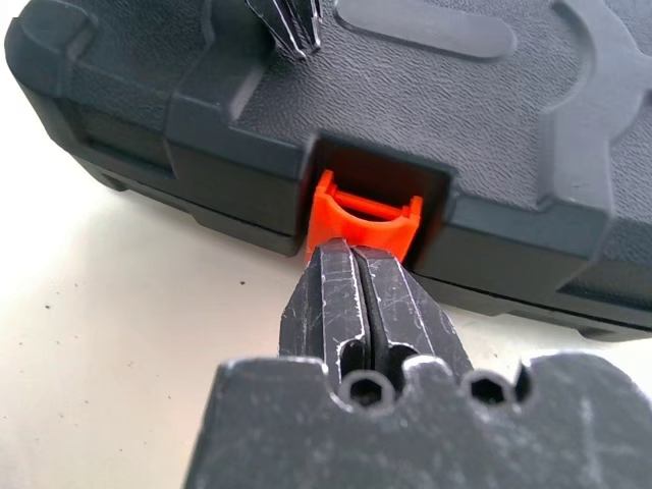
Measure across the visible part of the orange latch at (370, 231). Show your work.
Real size ≈ 2.6 cm
Endpoints: (310, 213), (411, 243)
Size in pixels = √((411 - 310)² + (243 - 213)²) = 105 px
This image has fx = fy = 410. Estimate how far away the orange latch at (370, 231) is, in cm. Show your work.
Depth = focal length × real size / size in pixels = 410 × 2.6 / 105 = 10.2 cm
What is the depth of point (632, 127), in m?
0.104
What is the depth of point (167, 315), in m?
0.140
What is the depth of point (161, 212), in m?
0.158
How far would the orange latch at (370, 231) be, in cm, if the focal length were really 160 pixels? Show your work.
Depth = focal length × real size / size in pixels = 160 × 2.6 / 105 = 4.0 cm
